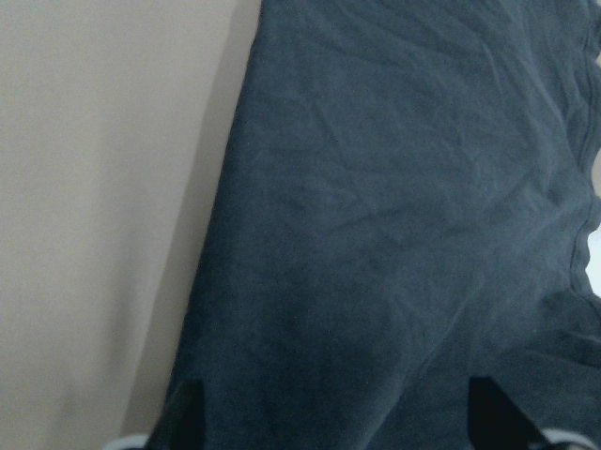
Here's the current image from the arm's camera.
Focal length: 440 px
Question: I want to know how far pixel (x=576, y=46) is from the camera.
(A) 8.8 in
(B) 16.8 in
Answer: B

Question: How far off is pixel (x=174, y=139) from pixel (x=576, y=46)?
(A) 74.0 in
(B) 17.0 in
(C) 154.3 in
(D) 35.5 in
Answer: B

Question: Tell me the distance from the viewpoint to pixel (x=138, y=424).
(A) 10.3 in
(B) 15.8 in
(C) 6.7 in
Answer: C

